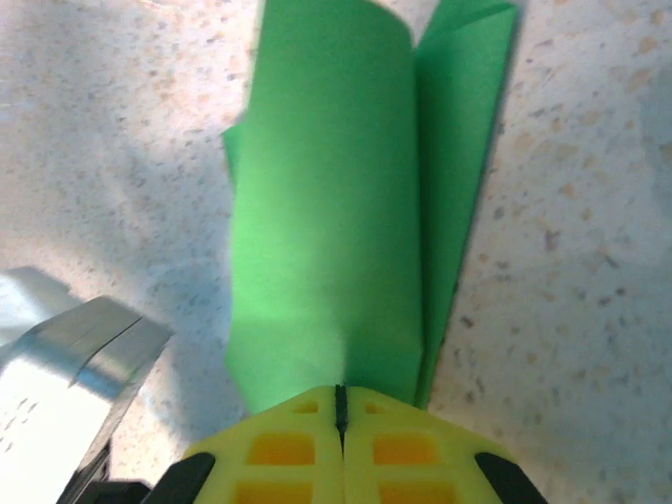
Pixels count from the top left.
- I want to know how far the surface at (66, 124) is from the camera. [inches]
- The surface at (66, 124) sits about 8.1 inches away.
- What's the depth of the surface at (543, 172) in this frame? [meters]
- The camera is 0.068 meters from the surface at (543, 172).
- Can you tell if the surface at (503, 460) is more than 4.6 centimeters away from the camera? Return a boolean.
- True
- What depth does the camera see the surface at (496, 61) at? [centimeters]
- Maybe 6.8 centimeters.
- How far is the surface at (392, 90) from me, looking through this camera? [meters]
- I'd say 0.073 meters.
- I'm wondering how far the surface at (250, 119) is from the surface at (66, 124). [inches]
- My estimate is 6.9 inches.
